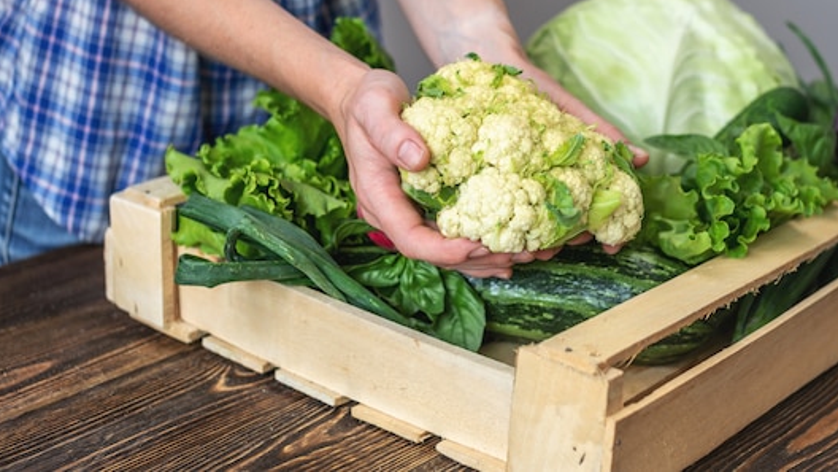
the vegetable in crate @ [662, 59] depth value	147cm
